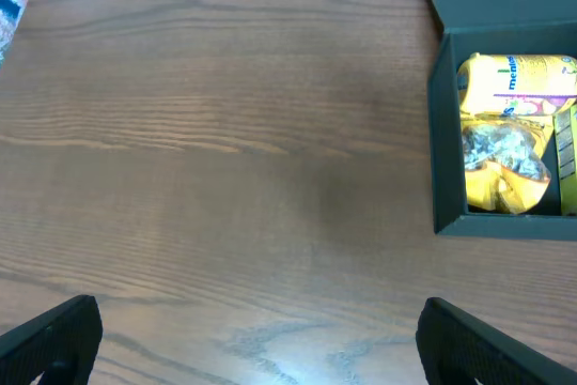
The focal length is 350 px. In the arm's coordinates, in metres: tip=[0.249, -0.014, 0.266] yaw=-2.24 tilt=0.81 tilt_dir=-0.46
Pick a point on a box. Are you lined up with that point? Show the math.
Box: at (492, 27)
Spot straight below the gripper: (311, 314)
Gap right in the image ≈ 0.180 m
Gap up in the image ≈ 0.252 m
Image right, in the arm's axes = (cos(yaw), sin(yaw)) = (cos(-2.24), sin(-2.24)) = (-0.620, -0.784)
Image up, in the arm's axes = (-sin(yaw), cos(yaw)) = (0.784, -0.620)
Move = gap right × image right + gap up × image up = 0.180 × (-0.620, -0.784) + 0.252 × (0.784, -0.620) = (0.086, -0.297) m
Target = tip + move = (0.249, -0.014) + (0.086, -0.297) = (0.335, -0.311) m
Distance to move = √(0.086² + (-0.297)²) = 0.309 m
Lined up (within 0.02 m)? 0.309 ≥ 0.02, so no
